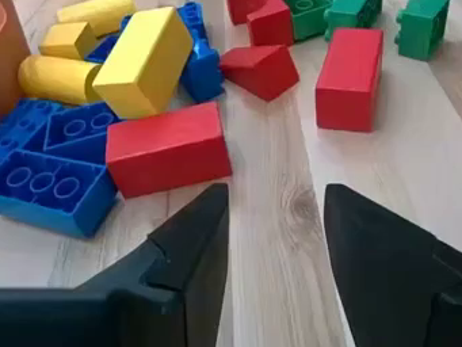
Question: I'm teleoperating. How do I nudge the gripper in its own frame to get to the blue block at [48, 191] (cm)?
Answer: left: 10.7 centimetres, then down: 5.0 centimetres, then forward: 10.0 centimetres

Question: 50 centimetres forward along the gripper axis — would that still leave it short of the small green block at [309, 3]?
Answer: no

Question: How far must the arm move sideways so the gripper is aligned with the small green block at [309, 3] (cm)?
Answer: right: 4.1 centimetres

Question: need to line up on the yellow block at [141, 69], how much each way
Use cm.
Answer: left: 6.1 centimetres, then up: 0.6 centimetres

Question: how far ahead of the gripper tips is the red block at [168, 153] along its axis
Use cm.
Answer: about 10.6 centimetres

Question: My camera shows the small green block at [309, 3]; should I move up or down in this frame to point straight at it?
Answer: up

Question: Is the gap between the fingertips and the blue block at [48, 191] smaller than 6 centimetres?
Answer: no

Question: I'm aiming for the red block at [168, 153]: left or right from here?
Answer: left

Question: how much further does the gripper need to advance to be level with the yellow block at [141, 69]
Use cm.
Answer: about 12.8 centimetres

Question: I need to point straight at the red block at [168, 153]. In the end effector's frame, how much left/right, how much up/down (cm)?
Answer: left: 4.6 centimetres, then down: 3.2 centimetres

